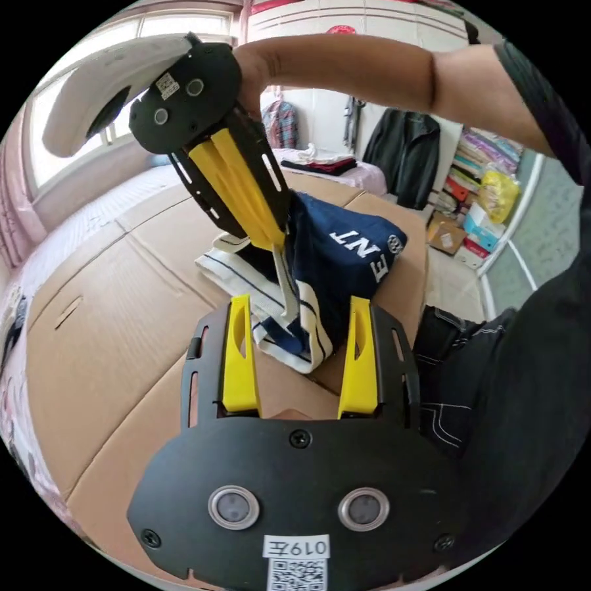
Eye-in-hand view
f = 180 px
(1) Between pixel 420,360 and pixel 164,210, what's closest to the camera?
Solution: Pixel 420,360.
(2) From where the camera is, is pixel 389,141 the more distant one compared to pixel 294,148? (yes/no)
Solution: no
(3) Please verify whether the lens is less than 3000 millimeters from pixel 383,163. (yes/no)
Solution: yes
